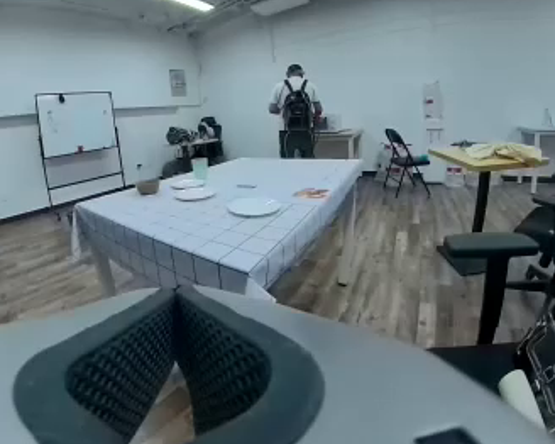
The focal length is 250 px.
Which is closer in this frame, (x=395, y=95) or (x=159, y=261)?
(x=159, y=261)

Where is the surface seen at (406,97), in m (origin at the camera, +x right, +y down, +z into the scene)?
(2.022, -1.685, 3.603)

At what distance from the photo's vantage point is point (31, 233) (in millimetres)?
2072

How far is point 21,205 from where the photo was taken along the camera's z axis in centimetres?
231.4

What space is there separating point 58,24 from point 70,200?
281.5cm

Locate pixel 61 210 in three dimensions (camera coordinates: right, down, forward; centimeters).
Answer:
(-296.6, -0.8, 276.3)

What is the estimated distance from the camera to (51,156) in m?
2.445

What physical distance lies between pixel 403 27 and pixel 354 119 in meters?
1.583

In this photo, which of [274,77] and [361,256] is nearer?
[361,256]

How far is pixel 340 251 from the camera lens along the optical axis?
213.4cm

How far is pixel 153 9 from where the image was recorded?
3.144m

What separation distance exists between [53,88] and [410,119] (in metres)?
5.293

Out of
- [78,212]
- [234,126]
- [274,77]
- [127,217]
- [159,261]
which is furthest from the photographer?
[234,126]

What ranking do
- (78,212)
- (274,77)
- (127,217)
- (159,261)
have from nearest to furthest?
1. (159,261)
2. (127,217)
3. (78,212)
4. (274,77)

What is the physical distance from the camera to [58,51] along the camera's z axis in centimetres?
218.6

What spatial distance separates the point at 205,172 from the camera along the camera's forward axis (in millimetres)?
1188

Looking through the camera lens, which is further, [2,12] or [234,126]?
[234,126]

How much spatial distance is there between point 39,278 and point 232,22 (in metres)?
5.458

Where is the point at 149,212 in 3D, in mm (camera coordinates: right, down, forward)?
(-398, -18, 747)

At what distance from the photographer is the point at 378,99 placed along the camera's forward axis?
3.780m

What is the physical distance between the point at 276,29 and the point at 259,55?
1.892 ft

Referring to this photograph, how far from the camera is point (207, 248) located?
553mm

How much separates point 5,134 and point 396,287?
173.01 inches
